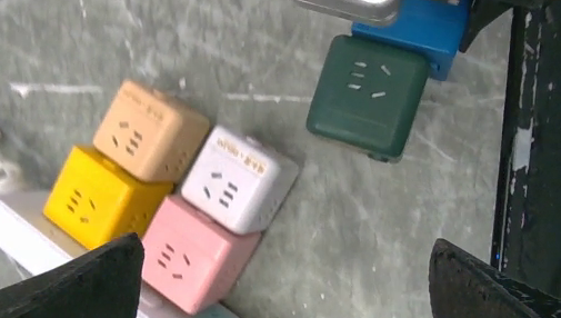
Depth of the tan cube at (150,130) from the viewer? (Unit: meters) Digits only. 0.348
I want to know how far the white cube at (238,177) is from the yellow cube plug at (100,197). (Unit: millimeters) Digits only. 102
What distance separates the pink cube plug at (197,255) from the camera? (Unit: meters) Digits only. 0.318
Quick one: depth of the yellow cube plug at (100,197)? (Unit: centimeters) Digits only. 34.5
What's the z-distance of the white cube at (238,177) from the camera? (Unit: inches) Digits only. 12.8
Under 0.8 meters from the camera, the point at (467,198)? yes
